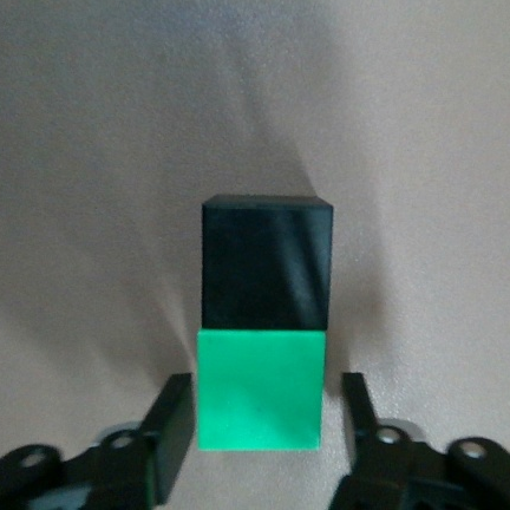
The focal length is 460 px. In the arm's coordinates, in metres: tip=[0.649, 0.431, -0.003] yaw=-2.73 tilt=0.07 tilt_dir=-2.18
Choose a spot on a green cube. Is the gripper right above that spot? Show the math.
Green cube: pixel (260, 393)
Spot straight below the gripper: (266, 394)
Offset right in the picture ≈ -0.001 m
Offset up in the picture ≈ 0.020 m
Picture right, in the arm's axes = (cos(yaw), sin(yaw)) = (cos(-2.73), sin(-2.73)) = (-0.916, -0.400)
Picture up, in the arm's axes = (-sin(yaw), cos(yaw)) = (0.400, -0.916)
Move = offset right × picture right + offset up × picture up = -0.001 × (-0.916, -0.400) + 0.020 × (0.400, -0.916) = (0.009, -0.018) m
Target = tip + move = (0.649, 0.431) + (0.009, -0.018) = (0.658, 0.413) m
Length of the move = √(0.009² + (-0.018)²) = 0.02012 m
Lined up (within 0.02 m)? 0.02012 ≥ 0.02, so no
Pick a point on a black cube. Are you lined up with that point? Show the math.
Black cube: pixel (267, 261)
Spot straight below the gripper: (266, 394)
Offset right in the picture ≈ 0.001 m
Offset up in the picture ≈ 0.055 m
Picture right, in the arm's axes = (cos(yaw), sin(yaw)) = (cos(-2.73), sin(-2.73)) = (-0.916, -0.400)
Picture up, in the arm's axes = (-sin(yaw), cos(yaw)) = (0.400, -0.916)
Move = offset right × picture right + offset up × picture up = 0.001 × (-0.916, -0.400) + 0.055 × (0.400, -0.916) = (0.021, -0.051) m
Target = tip + move = (0.649, 0.431) + (0.021, -0.051) = (0.670, 0.380) m
Length of the move = √(0.021² + (-0.051)²) = 0.055 m
Lined up (within 0.02 m)? 0.055 ≥ 0.02, so no
